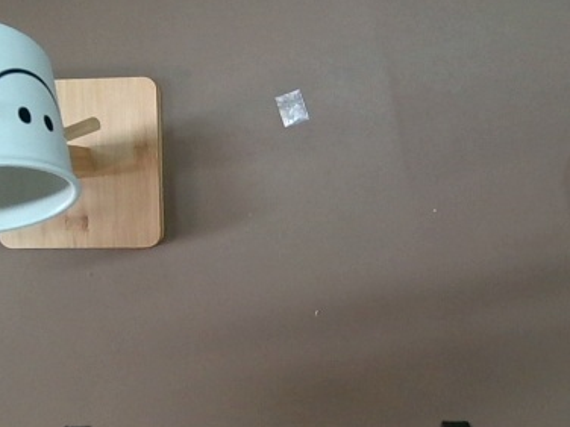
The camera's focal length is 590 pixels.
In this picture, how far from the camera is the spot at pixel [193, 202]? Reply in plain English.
Its depth is about 0.561 m.
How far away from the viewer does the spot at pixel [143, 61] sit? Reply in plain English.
About 0.561 m.
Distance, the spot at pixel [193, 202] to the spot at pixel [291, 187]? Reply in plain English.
The distance is about 0.095 m.
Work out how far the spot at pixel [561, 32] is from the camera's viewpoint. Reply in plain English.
About 0.517 m from the camera.
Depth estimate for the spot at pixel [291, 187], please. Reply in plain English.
That's 0.550 m.
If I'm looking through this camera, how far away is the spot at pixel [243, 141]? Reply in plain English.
Its depth is about 0.553 m.
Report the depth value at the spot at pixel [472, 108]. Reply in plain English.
0.529 m, roughly.
